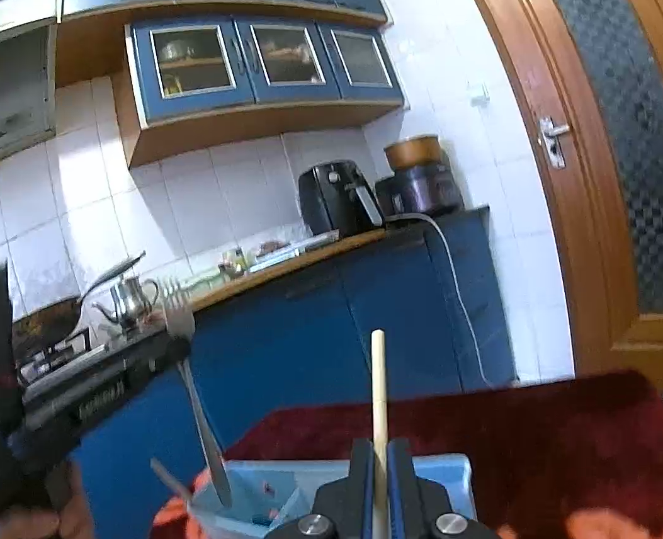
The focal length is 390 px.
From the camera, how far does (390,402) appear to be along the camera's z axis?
50.1 centimetres

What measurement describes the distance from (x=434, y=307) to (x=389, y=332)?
0.715 ft

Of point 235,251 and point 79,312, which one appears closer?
point 79,312

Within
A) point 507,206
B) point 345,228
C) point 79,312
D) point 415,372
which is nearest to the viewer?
point 79,312

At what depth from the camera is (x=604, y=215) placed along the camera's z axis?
1.021 meters

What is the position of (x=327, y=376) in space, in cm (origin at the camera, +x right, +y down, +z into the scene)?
(-1.1, 27.1, 95.3)

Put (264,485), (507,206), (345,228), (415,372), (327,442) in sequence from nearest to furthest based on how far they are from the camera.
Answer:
1. (264,485)
2. (327,442)
3. (415,372)
4. (345,228)
5. (507,206)

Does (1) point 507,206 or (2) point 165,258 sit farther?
(1) point 507,206

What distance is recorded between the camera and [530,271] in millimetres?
1371

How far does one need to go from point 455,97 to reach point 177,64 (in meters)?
1.030

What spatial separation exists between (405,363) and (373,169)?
104.0 centimetres

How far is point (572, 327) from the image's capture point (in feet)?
3.993

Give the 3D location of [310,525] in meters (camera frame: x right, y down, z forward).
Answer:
(-0.006, 0.055, 0.070)

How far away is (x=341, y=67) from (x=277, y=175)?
0.503 m

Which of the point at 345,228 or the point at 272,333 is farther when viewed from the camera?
the point at 345,228

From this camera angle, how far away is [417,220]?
128.6cm

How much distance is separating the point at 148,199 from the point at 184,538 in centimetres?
114.3

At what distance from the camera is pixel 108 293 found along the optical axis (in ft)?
3.537

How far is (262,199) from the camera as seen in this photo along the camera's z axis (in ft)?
4.833

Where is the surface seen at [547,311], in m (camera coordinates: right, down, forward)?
(0.848, 0.136, 1.352)

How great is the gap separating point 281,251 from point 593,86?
1120 mm

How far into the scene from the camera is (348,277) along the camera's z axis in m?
1.033

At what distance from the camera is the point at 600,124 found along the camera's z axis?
952mm
